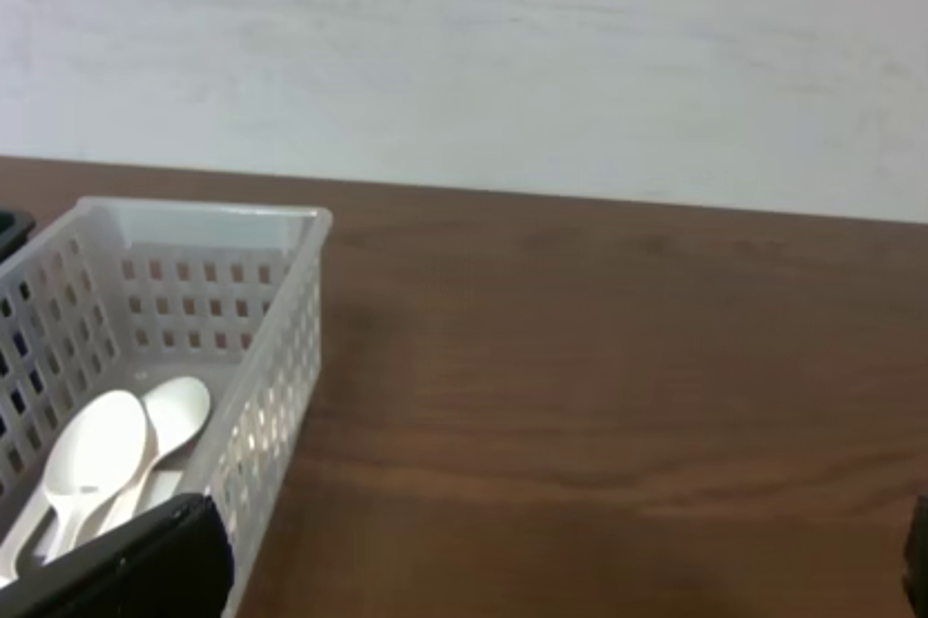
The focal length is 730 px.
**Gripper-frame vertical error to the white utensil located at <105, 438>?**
Down: 117mm

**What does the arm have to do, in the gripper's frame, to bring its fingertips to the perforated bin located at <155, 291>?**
Left: 204mm, down: 82mm and forward: 258mm

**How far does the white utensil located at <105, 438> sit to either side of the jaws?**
Left: 194mm

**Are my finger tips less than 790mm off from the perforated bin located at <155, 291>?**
Yes

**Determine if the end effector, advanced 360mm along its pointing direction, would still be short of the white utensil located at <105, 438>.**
No

